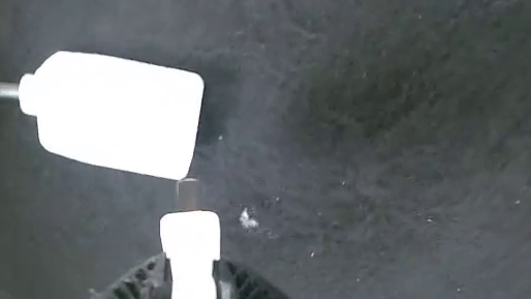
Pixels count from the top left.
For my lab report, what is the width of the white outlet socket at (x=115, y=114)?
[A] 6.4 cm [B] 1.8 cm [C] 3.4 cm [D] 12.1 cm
[C]
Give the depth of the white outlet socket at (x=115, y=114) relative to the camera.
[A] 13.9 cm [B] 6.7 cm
[A]
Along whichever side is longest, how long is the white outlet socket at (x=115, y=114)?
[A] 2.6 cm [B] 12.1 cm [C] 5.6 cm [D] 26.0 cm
[C]
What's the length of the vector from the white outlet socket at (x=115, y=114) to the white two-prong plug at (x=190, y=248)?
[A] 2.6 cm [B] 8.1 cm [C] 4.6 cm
[C]
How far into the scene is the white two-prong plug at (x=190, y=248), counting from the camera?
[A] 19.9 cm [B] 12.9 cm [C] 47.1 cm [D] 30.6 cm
[B]
